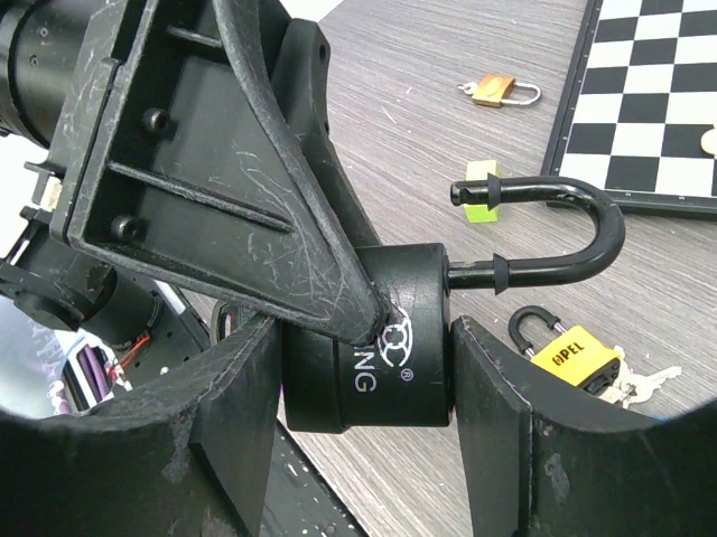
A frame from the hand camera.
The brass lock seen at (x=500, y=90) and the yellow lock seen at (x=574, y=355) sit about 11.5 inches from each other.
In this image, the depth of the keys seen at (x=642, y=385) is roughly 11.9 inches.
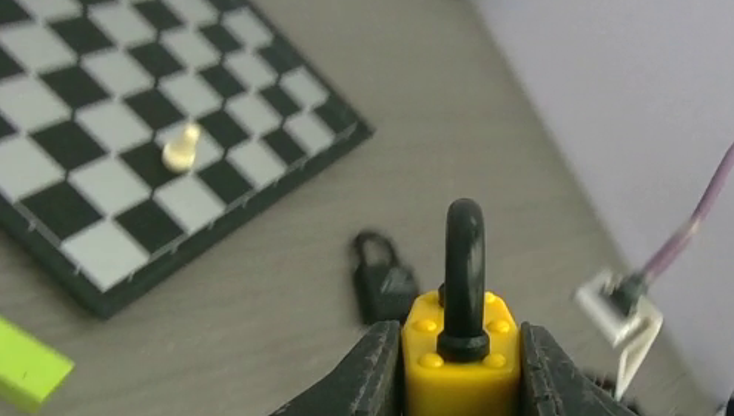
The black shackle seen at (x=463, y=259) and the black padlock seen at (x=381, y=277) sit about 15.7 inches from each other.
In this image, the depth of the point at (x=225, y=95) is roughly 21.4 inches.
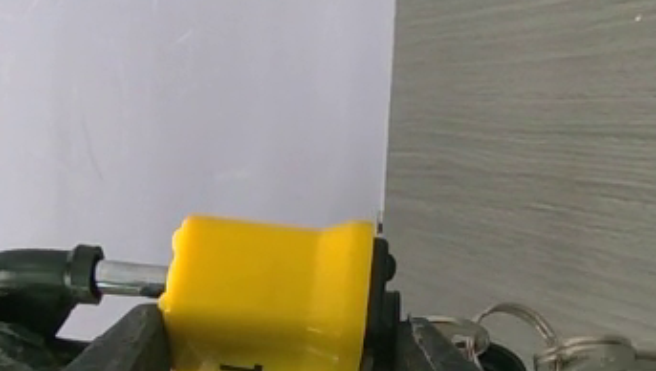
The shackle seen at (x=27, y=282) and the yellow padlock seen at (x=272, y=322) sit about 1.9 inches from each other.
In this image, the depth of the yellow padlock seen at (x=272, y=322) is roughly 5.2 inches.
